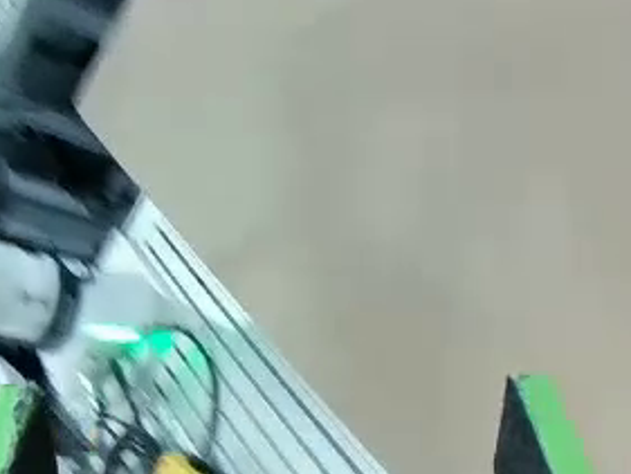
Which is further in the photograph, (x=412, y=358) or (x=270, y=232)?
(x=270, y=232)

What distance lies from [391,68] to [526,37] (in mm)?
135

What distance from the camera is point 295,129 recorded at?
2.525 feet

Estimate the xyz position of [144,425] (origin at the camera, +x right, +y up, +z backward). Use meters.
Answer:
(-0.222, -0.252, -1.040)

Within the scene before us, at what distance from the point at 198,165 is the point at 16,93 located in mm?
1225

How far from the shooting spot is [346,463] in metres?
0.806

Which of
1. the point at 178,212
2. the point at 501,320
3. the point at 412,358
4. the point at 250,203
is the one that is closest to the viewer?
the point at 501,320

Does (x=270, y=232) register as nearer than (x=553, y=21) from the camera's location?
No

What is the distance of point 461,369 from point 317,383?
5.48 inches

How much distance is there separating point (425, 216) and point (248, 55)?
324 mm

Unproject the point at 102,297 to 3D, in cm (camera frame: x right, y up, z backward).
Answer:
(-27.8, -8.1, -103.7)

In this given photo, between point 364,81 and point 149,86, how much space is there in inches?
14.34

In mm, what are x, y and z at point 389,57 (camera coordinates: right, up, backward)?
(67, 158, -706)

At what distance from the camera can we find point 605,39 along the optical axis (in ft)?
1.832

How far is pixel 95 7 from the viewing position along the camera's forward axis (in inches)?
75.88

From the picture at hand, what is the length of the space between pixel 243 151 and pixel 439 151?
0.801 ft

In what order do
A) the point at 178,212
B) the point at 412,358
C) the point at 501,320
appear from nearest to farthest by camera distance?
1. the point at 501,320
2. the point at 412,358
3. the point at 178,212

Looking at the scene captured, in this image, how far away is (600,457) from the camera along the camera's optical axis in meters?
0.486

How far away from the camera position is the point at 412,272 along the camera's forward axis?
630 mm

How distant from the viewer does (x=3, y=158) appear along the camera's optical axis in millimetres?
2436

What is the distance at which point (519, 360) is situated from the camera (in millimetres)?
547

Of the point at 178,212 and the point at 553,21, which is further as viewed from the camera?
the point at 178,212

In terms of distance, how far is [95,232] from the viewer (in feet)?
8.013
